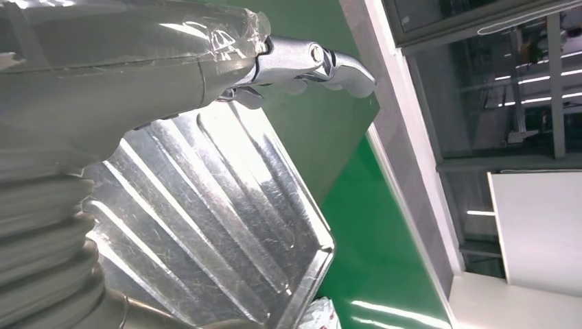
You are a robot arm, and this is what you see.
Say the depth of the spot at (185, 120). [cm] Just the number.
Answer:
28.7
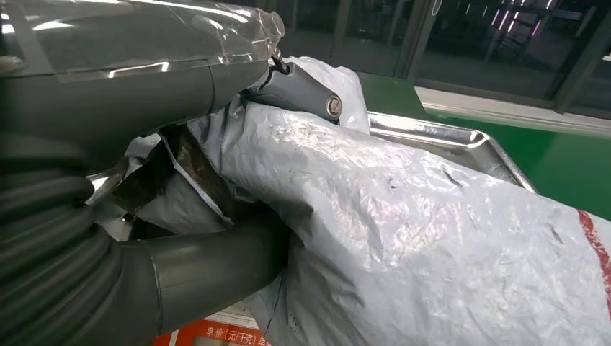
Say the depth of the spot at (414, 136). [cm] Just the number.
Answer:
33.9
